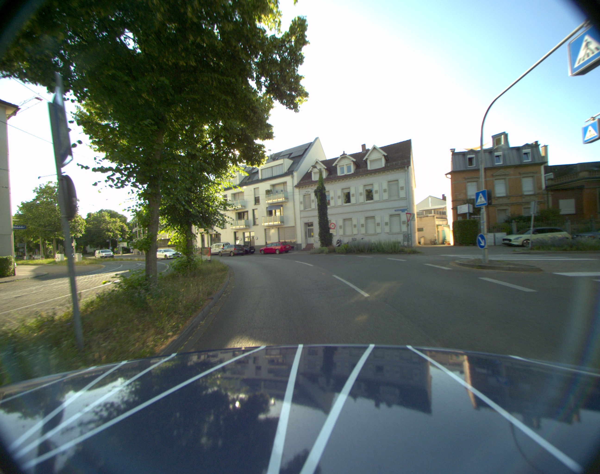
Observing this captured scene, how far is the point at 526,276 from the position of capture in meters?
6.80

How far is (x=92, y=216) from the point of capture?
78.2m

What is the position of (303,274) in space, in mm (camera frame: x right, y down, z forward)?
(88, 1538, 9317)

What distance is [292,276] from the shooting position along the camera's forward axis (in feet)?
28.9

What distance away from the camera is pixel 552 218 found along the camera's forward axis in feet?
63.2

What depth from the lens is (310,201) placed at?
89.1ft

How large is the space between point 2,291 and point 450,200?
3945 centimetres

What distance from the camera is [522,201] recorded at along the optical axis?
21.9 metres

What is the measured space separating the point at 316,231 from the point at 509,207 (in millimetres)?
20424

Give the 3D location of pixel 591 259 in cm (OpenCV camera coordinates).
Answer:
(1325, 91, 961)

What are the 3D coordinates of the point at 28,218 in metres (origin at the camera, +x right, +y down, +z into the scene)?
(-55.68, -4.24, 42.98)

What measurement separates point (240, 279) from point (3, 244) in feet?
70.3

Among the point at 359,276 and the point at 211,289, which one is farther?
the point at 359,276

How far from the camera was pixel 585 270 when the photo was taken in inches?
286

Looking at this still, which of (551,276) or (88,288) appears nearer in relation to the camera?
(551,276)

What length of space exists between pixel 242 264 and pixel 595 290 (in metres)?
15.2

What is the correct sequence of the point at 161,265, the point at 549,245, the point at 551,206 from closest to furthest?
1. the point at 549,245
2. the point at 161,265
3. the point at 551,206

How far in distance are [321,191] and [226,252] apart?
44.7 ft

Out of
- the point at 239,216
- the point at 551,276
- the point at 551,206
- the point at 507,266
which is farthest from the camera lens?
the point at 239,216

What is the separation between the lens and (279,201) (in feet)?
92.3

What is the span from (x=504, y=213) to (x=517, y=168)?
4.85 metres

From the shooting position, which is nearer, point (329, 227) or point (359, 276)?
point (359, 276)

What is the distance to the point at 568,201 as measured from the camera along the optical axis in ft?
70.0
